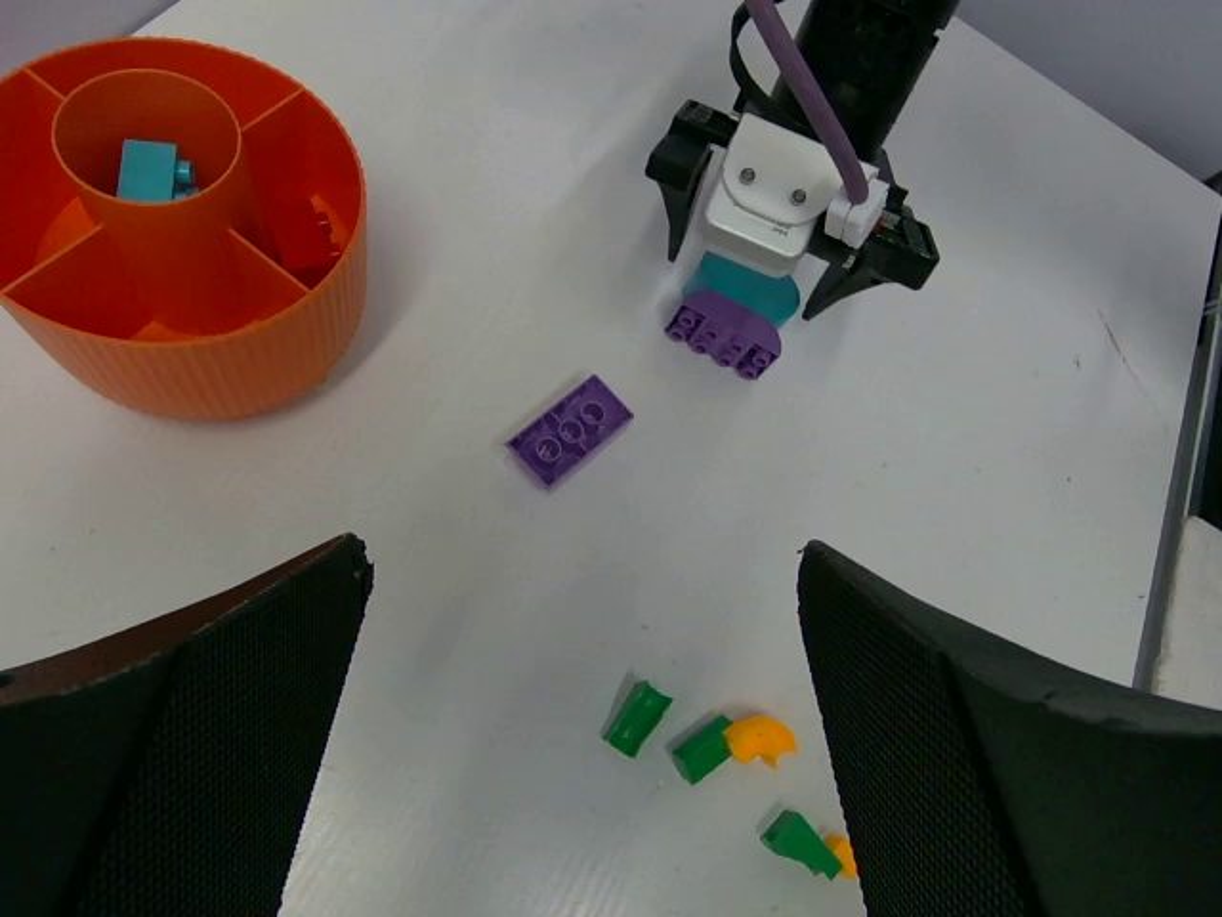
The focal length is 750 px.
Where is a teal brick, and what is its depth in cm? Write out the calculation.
Pixel: (745, 295)
Edge pixels: (695, 270), (797, 307)
Size in the image = sqrt((797 - 695)**2 + (307 - 270)**2) = 109 px
Real size ~ 6.4 cm
Distance = focal length * real size / size in the image = 750 * 6.4 / 109 = 44.0 cm
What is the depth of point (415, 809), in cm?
32.3
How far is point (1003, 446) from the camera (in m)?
0.482
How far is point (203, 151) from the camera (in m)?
0.303
